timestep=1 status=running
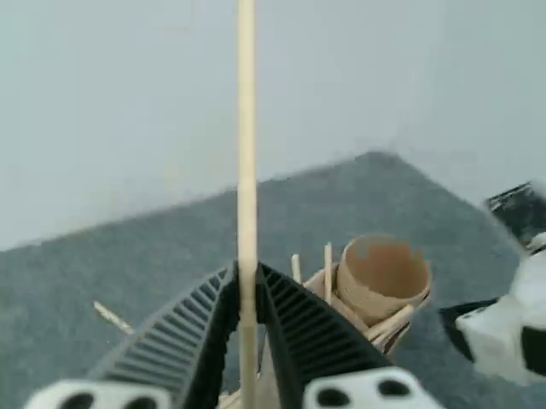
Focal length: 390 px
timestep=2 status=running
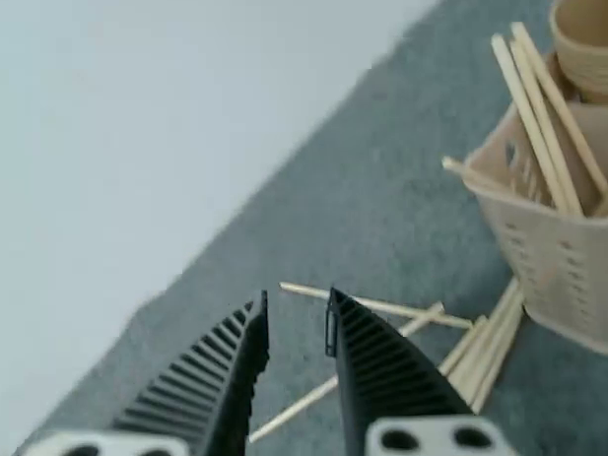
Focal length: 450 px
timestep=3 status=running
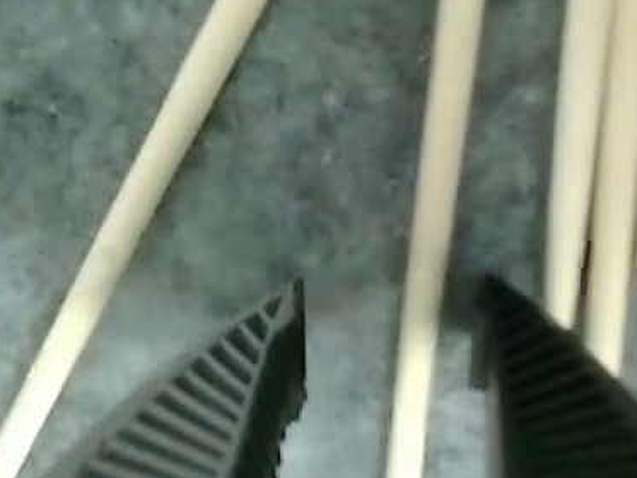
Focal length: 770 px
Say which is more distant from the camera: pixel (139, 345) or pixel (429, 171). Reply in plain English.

In terms of distance to the camera, between pixel (139, 345) and pixel (429, 171) the larger belongs to pixel (139, 345).

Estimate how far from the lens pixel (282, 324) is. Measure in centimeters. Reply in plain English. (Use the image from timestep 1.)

Judging by eye, pixel (282, 324) is 9.9 cm from the camera.

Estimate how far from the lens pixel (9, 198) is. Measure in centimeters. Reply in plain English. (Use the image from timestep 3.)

The depth of pixel (9, 198) is 12.5 cm.

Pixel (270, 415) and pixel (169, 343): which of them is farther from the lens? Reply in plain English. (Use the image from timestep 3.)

Between pixel (270, 415) and pixel (169, 343), the one lying at greater depth is pixel (169, 343).

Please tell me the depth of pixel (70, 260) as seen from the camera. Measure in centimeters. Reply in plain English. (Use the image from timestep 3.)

Measured from the camera, pixel (70, 260) is 12.7 cm away.

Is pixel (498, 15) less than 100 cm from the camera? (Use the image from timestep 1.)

yes

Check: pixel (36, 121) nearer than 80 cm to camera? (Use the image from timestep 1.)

yes

